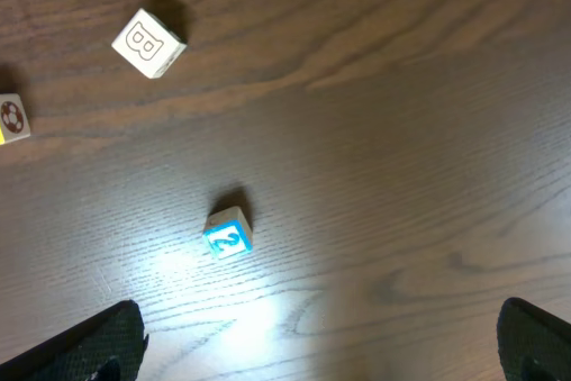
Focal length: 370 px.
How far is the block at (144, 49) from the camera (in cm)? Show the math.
True size ~ 3.1 cm
Edge pixels: (133, 63), (165, 25)
Apparent size = sqrt((165 - 133)**2 + (63 - 25)**2) = 50 px
Depth = focal length * true size / apparent size = 370 * 3.1 / 50 = 22.9 cm
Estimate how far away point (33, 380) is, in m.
0.064
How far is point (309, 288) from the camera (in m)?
0.338
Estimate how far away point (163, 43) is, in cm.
22.8
